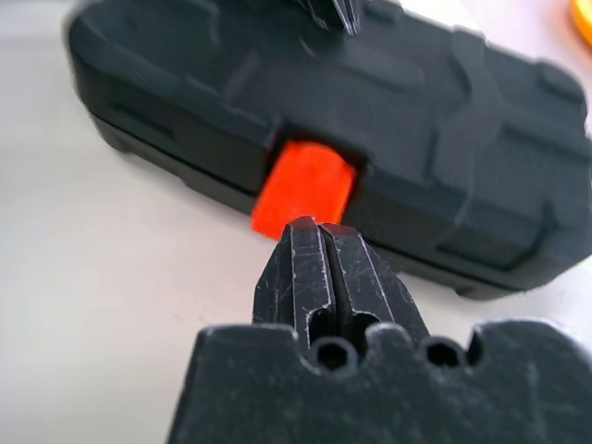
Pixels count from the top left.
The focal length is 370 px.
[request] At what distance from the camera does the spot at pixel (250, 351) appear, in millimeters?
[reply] Approximately 48 millimeters.
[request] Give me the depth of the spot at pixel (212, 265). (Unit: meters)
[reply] That's 0.173 meters.
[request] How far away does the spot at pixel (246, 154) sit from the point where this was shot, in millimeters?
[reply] 144 millimeters or so.
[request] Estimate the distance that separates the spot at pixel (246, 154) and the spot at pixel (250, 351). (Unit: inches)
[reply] Approximately 4.2 inches.
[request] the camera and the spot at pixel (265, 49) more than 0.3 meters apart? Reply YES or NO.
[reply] NO.
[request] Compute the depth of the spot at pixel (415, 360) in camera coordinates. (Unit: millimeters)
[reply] Roughly 47 millimeters from the viewpoint.
